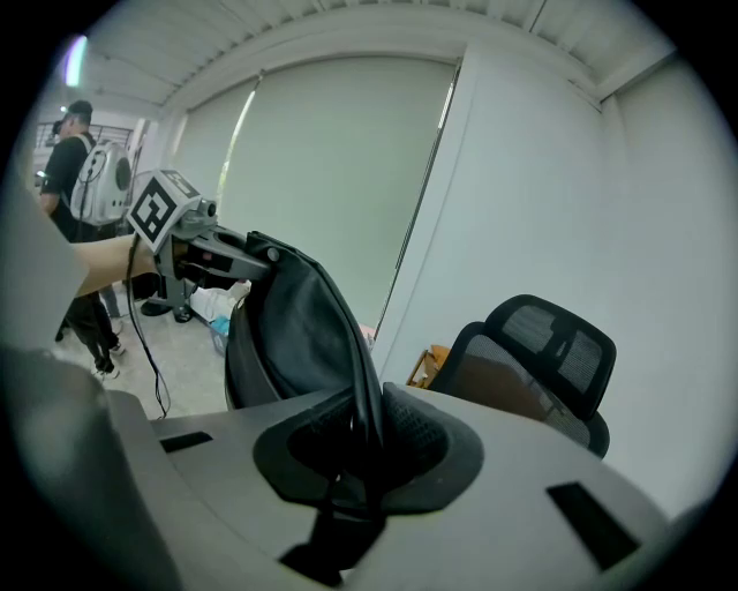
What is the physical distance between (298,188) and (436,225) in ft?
3.186

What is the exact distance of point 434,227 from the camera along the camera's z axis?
769mm

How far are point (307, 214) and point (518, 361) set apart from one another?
1.345 m

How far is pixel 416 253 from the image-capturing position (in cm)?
82.0

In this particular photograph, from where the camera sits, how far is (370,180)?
953mm

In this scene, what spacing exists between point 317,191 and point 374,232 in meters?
0.490

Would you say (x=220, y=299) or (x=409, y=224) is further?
(x=220, y=299)

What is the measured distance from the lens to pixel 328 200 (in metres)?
1.045

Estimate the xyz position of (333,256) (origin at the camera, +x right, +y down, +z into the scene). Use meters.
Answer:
(-0.248, -0.268, 1.143)

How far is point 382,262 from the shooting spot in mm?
1077

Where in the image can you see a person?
[66,159]

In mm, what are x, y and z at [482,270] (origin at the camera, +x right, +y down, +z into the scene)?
(545, -128, 765)

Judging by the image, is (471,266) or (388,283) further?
(388,283)

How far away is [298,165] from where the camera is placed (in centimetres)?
101.6

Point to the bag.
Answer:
(288,336)

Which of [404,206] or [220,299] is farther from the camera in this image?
[220,299]

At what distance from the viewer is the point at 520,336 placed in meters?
0.395

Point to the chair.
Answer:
(537, 358)

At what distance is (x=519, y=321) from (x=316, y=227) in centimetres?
118.8

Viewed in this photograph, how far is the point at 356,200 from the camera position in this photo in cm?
100.6
